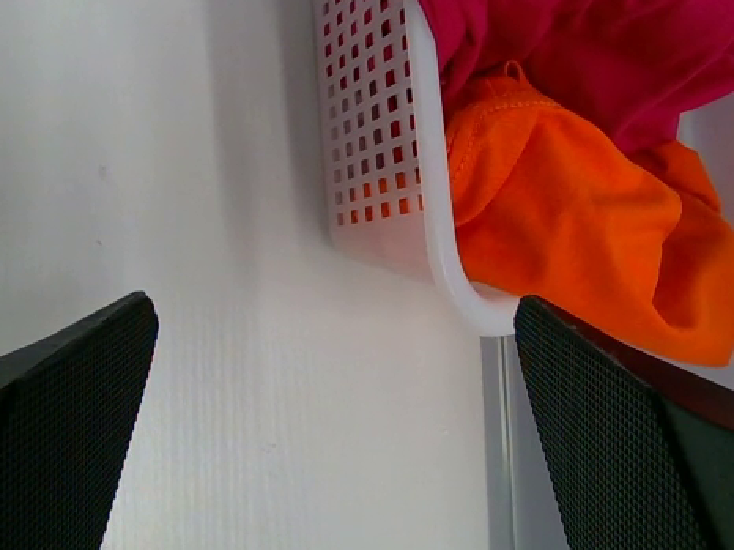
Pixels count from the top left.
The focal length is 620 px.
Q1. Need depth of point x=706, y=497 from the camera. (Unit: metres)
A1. Approximately 0.076 m

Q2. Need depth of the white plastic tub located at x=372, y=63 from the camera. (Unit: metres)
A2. Approximately 0.259 m

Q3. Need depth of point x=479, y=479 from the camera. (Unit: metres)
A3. Approximately 0.392 m

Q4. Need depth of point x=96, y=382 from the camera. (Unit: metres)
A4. Approximately 0.115 m

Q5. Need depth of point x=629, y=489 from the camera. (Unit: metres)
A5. Approximately 0.095 m

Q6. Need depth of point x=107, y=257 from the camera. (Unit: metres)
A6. Approximately 0.242 m

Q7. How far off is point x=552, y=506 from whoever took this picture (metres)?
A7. Approximately 0.446 m

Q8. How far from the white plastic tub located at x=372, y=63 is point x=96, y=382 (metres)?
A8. Approximately 0.189 m

